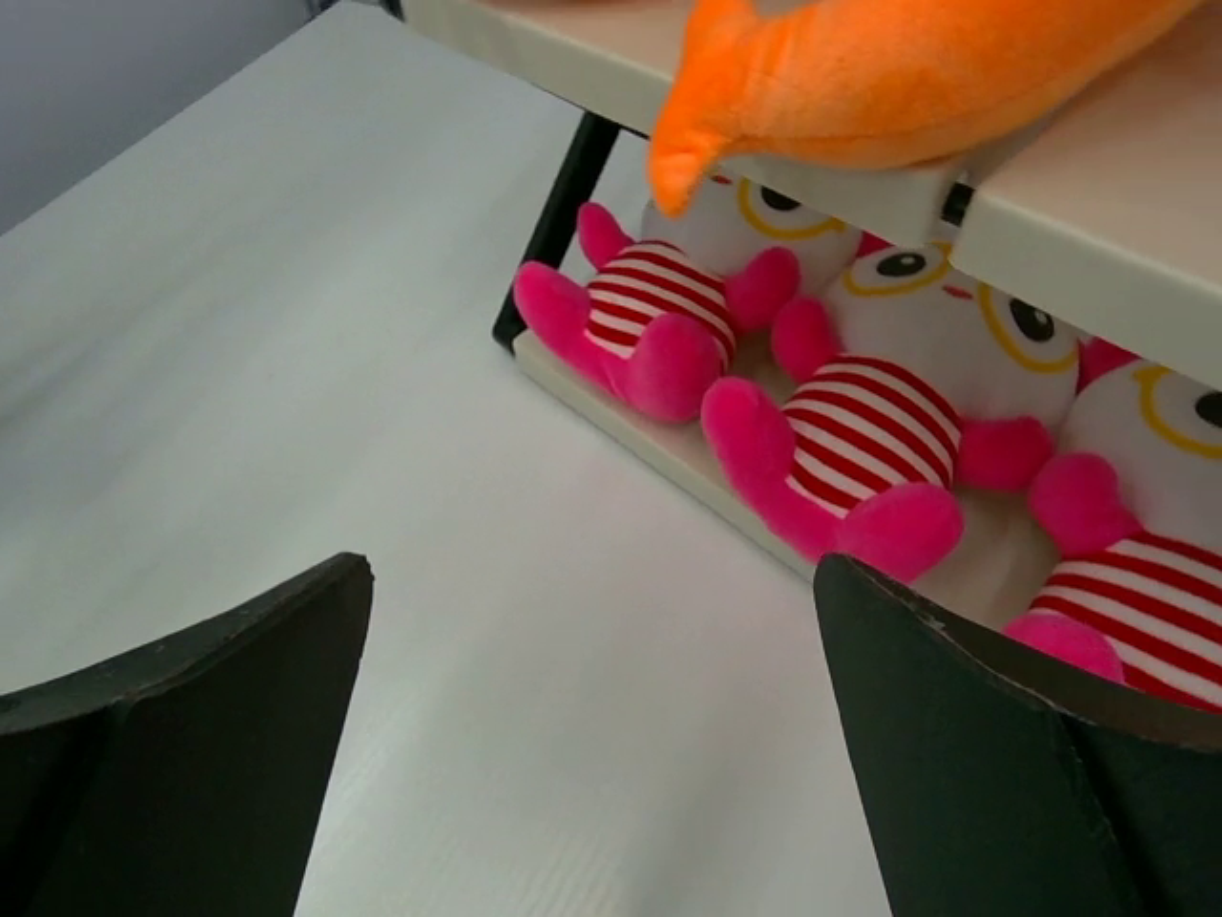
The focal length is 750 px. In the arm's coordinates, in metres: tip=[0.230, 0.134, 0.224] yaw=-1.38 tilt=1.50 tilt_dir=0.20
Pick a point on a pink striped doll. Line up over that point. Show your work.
Pink striped doll: pixel (1127, 501)
Spot straight below the gripper: (652, 800)
Offset right in the picture ≈ 0.183 m
Offset up in the picture ≈ 0.076 m
Picture right, in the arm's axes = (cos(yaw), sin(yaw)) = (cos(-1.38), sin(-1.38)) = (0.190, -0.982)
Picture up, in the arm's axes = (-sin(yaw), cos(yaw)) = (0.982, 0.190)
Move = offset right × picture right + offset up × picture up = 0.183 × (0.190, -0.982) + 0.076 × (0.982, 0.190) = (0.109, -0.165) m
Goal = tip + move = (0.230, 0.134) + (0.109, -0.165) = (0.339, -0.031) m
Length of the move = √(0.109² + (-0.165)²) = 0.198 m
Lined up already (within 0.02 m)? 0.198 ≥ 0.02, so no
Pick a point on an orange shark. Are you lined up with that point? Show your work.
Orange shark: pixel (850, 85)
Spot straight below the gripper: (652, 800)
Offset right in the picture ≈ 0.059 m
Offset up in the picture ≈ 0.084 m
Picture right, in the arm's axes = (cos(yaw), sin(yaw)) = (cos(-1.38), sin(-1.38)) = (0.190, -0.982)
Picture up, in the arm's axes = (-sin(yaw), cos(yaw)) = (0.982, 0.190)
Move = offset right × picture right + offset up × picture up = 0.059 × (0.190, -0.982) + 0.084 × (0.982, 0.190) = (0.094, -0.042) m
Goal = tip + move = (0.230, 0.134) + (0.094, -0.042) = (0.324, 0.092) m
Length of the move = √(0.094² + (-0.042)²) = 0.103 m
Lined up (within 0.02 m)? 0.103 ≥ 0.02, so no
